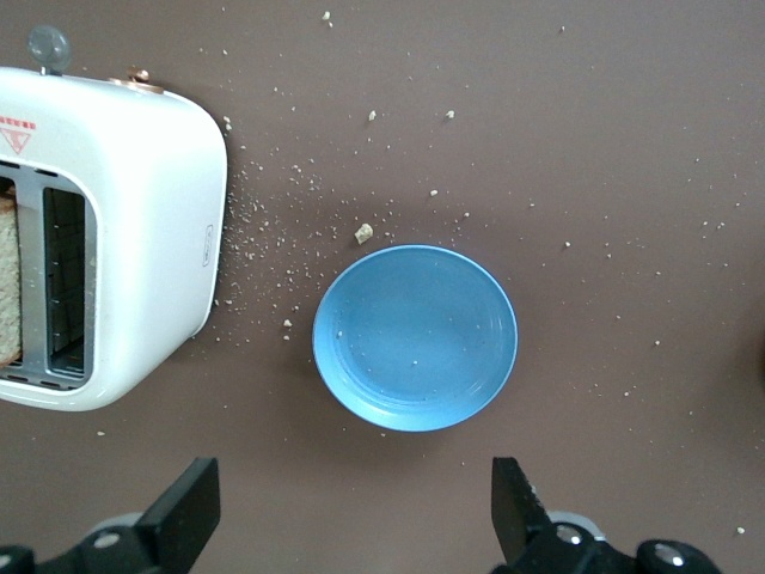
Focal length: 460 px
### If the boxy white toaster located at [112, 164] marks the destination, how far should the blue plate located at [415, 331] travel left/right, up/down and forward/back as the camera sees it?
left by 18.8 cm, up by 11.4 cm, back by 19.5 cm

### Is the blue plate located at [415, 331] narrow enough for a parallel gripper with a 30 cm stroke?
yes

